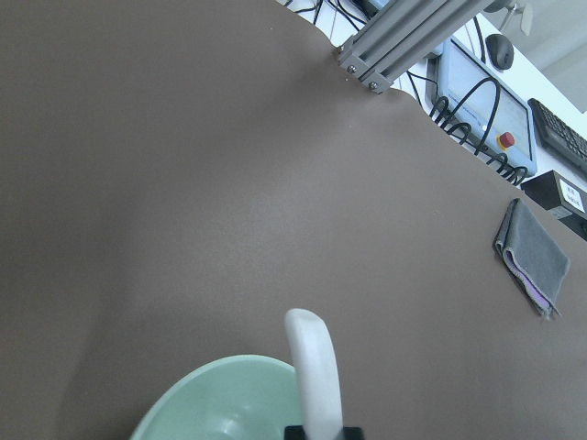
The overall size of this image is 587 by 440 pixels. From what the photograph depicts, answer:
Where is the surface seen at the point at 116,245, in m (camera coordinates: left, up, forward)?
(0.114, -0.015, 0.275)

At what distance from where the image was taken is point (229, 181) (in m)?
0.343

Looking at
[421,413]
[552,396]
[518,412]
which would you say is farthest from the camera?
[552,396]

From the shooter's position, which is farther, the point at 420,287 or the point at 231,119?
the point at 420,287

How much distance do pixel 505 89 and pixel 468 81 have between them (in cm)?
15.8

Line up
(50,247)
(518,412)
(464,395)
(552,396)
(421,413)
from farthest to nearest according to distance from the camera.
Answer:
(552,396)
(518,412)
(464,395)
(421,413)
(50,247)

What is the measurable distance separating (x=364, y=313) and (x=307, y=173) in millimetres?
137

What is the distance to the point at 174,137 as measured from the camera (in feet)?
1.077

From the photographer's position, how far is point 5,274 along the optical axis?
23.5 cm

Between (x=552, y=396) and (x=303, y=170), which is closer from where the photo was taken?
(x=303, y=170)

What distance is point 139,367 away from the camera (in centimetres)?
25.7

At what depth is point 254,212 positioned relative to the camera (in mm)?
346

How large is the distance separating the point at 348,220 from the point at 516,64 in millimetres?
1010

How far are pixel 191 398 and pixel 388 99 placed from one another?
0.414m

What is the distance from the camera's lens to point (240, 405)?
0.265 m

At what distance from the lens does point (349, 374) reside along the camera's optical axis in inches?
13.55

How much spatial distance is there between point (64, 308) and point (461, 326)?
14.71 inches

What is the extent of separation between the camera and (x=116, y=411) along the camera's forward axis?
0.795 ft

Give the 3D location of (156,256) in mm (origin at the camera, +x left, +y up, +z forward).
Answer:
(93, -23, 288)

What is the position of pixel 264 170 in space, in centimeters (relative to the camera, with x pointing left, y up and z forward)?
(2.5, 4.5, 36.8)

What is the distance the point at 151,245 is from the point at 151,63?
15.2 cm

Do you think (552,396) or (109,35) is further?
(552,396)

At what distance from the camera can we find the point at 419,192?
48.9cm
